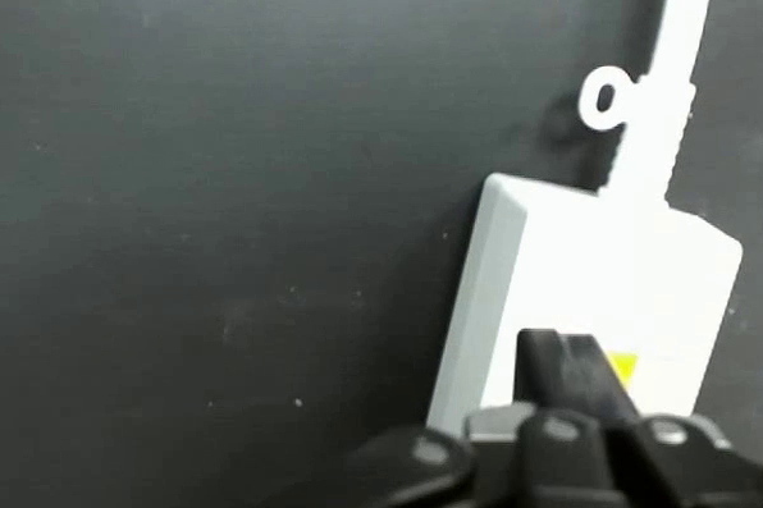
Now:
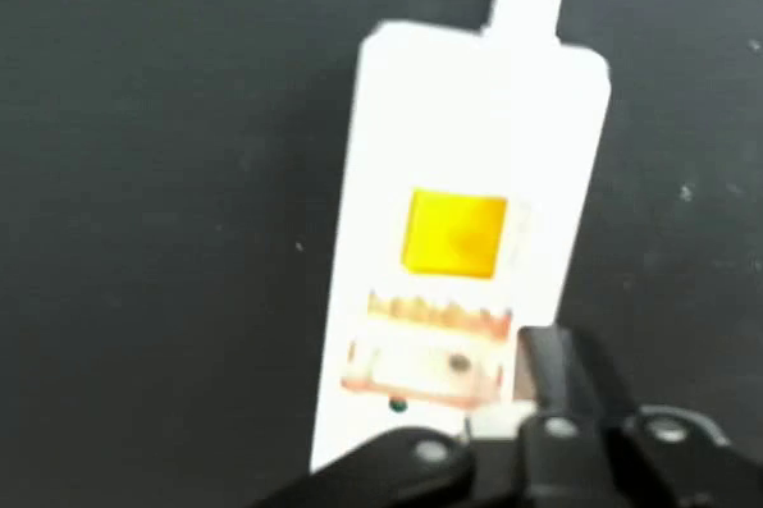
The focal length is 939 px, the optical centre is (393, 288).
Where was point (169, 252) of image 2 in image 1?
[162, 439]
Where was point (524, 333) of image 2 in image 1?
moved
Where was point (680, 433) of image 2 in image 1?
on the gripper
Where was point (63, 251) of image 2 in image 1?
[40, 468]
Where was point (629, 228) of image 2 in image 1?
hidden
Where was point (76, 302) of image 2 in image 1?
out of view
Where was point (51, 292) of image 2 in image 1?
out of view
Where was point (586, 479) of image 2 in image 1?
on the gripper
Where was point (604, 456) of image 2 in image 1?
on the gripper
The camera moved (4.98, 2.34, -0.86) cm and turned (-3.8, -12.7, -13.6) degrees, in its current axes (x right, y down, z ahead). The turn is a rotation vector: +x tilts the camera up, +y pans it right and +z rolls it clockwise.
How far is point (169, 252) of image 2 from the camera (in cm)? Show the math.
Match in image 1: (162, 439)
Lens distortion: small
Corrected for the turn = (162, 439) rotated by (3.8, 12.7, 13.6) degrees = (353, 340)
Shift in x = 353 - 169 = 184 px
Pixels from centre = 353 - 393 = -40 px
Depth = (focal length × move right - pixels from centre × move ahead) / shift = (939 × 4.98 - (-40) × (-0.86)) / 184 = (4676.22 - 34.4) / 184 = 4641.82 / 184 = 25.2 cm
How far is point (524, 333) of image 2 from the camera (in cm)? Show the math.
Match in image 1: it moved, so can't triangulate
Depth by eye ≈ 16.5 cm
